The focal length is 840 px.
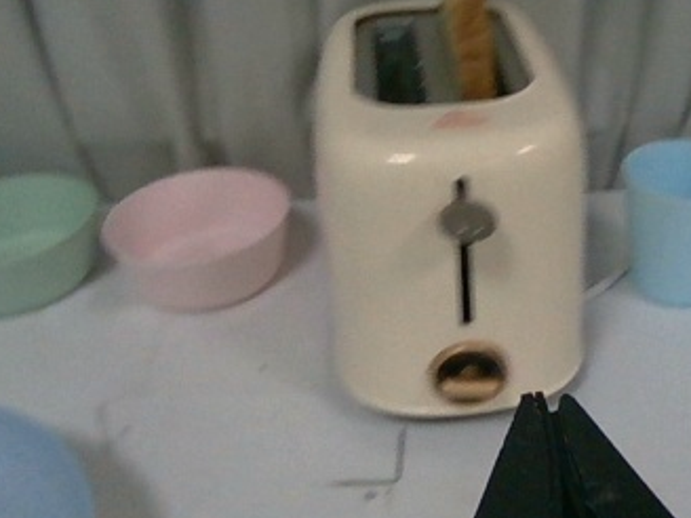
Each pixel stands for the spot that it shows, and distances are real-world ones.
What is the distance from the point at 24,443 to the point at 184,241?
213mm

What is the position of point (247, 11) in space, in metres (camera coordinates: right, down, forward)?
(-0.062, -0.160, 0.547)

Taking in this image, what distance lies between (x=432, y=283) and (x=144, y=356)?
0.216 metres

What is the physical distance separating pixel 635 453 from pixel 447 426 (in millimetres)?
97

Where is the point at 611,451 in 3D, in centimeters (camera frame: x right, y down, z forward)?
(2.8, 2.0, 8.6)

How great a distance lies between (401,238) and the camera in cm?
37.8

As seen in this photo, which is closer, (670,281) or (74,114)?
(670,281)

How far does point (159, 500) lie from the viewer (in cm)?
42.7

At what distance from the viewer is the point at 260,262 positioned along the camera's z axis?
0.550 metres

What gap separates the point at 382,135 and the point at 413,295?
7.6 cm

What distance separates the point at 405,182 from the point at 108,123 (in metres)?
0.332

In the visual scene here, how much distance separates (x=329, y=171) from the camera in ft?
1.276

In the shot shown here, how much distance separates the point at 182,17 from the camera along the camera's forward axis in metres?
0.570

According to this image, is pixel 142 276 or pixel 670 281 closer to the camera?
pixel 670 281

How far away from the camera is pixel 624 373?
46.4cm

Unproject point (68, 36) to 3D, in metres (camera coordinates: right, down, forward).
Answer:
(-0.185, -0.151, 0.584)

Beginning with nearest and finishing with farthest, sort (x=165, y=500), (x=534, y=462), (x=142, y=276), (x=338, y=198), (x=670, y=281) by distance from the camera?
(x=534, y=462), (x=338, y=198), (x=165, y=500), (x=670, y=281), (x=142, y=276)

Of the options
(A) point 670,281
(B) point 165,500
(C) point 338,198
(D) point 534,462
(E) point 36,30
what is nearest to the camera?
(D) point 534,462

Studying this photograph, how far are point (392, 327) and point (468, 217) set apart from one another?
0.080 metres

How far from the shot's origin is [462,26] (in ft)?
1.349

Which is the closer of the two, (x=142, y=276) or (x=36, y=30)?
(x=142, y=276)

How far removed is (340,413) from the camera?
462mm

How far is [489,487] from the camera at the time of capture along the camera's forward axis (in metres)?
0.084
